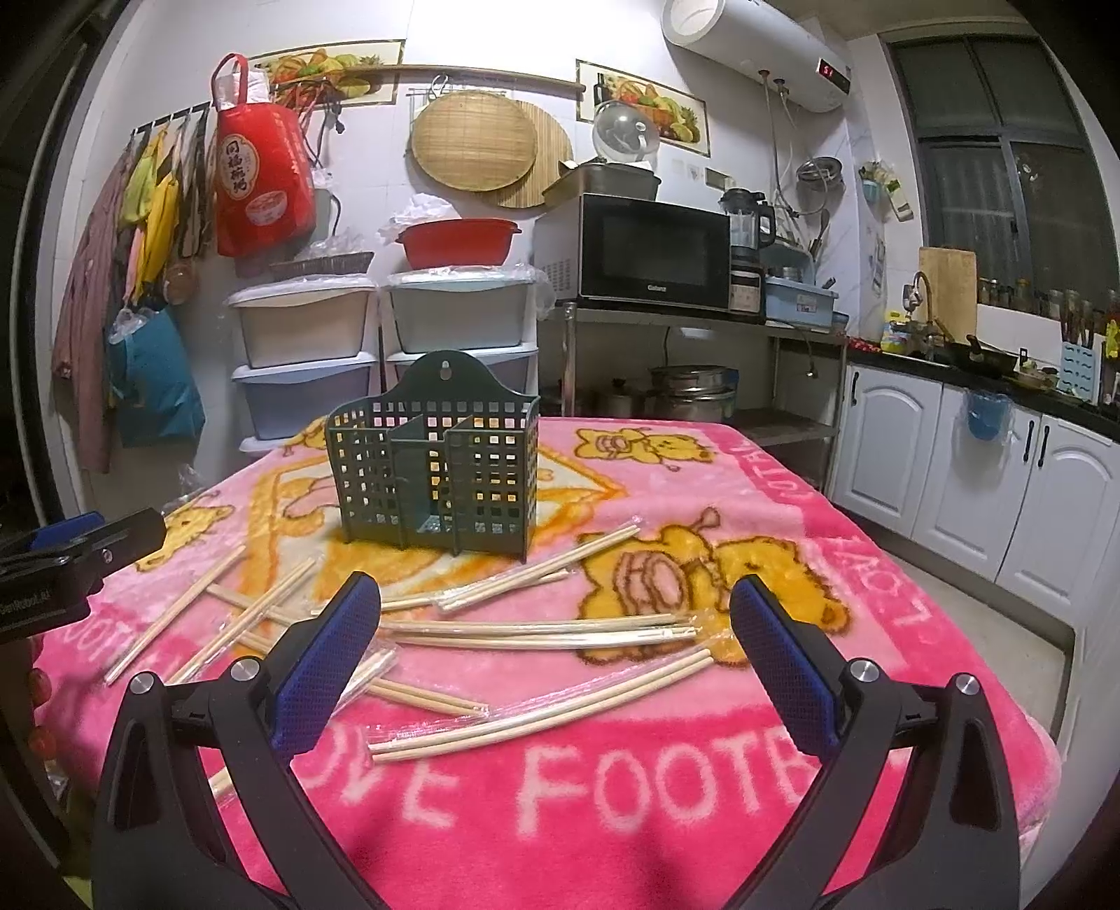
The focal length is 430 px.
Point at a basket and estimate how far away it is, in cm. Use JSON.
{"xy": [433, 463], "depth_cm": 33.8}
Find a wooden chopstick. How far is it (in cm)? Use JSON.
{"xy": [554, 715], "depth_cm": 18.6}
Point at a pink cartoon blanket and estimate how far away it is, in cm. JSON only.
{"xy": [655, 801], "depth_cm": 13.9}
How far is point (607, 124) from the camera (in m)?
1.119
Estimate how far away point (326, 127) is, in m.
0.836
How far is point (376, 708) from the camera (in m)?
0.187
